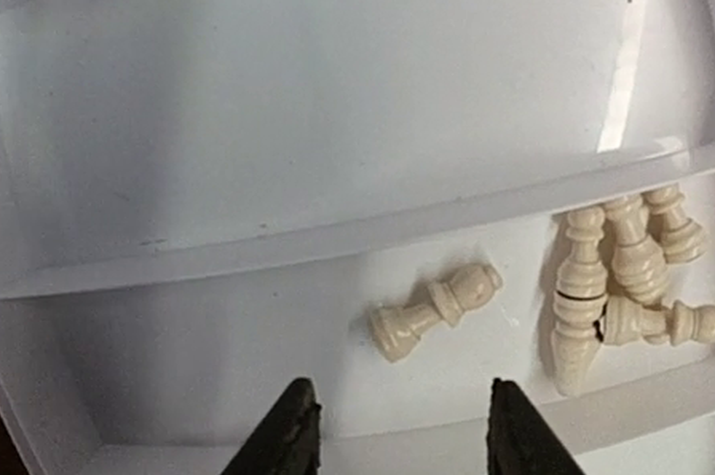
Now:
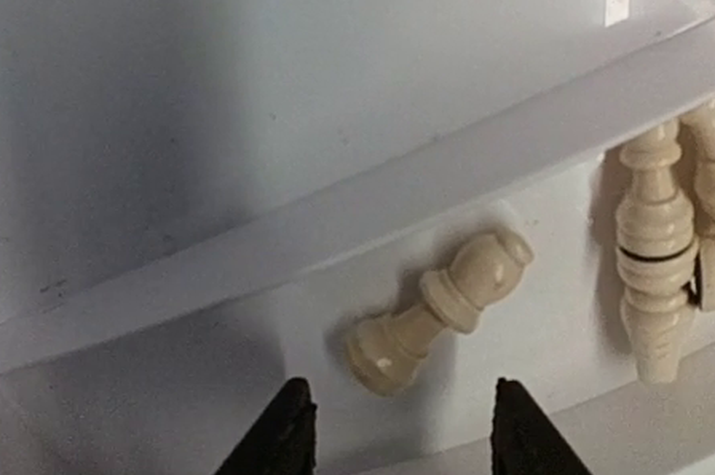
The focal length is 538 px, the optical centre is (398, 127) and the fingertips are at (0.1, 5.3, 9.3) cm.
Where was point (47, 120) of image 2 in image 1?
[199, 125]
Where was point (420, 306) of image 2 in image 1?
[426, 303]
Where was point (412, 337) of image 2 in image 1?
[417, 322]
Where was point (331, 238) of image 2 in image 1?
[377, 240]
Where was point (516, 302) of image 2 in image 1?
[486, 316]
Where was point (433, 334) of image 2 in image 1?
[431, 324]
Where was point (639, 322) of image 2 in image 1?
[561, 344]
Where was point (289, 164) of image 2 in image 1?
[363, 196]
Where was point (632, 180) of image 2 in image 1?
[571, 249]
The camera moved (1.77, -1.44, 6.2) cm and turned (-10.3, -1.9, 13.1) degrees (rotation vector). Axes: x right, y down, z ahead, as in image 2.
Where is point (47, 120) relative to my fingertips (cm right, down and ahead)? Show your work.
Match in image 1: (199, 125)
Lens distortion: too large to triangulate
Depth by eye ≈ 10.0 cm
Right of the camera ≈ -7.6 cm
Down from the camera ≈ -0.2 cm
From the fingertips = (right, down, depth) - fingertips = (-7.6, -0.2, 10.0) - (0.1, 5.3, 9.3) = (-7.7, -5.5, 0.7) cm
Between the fingers? no
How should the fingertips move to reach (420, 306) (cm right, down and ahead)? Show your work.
Match in image 1: (426, 303)
Lens distortion: small
With the camera's turn undone = (426, 303) rotated by (10.3, 1.9, -13.1) degrees = (469, 190)
Shift in y = 190 - 306 = -116 px
Pixels from centre = 190 - 127 = 63 px
Depth = (focal length · move down - pixels from centre · move ahead) / shift = (538 · (-1.44) - 63 · 6.2) / (-116) = (-774.72 - 390.6) / (-116) = -1165.32 / (-116) = 10.0 cm
Right of the camera = (x - centre x) · depth / focal length = (420 - 398) · 10.0 / 538 = 0.4 cm
Down from the camera = (y - centre y) · depth / focal length = (306 - 127) · 10.0 / 538 = 3.3 cm
From the fingertips = (right, down, depth) - fingertips = (0.4, 3.3, 10.0) - (0.1, 5.3, 9.3) = (0.3, -2.0, 0.7) cm
Between the fingers? maybe
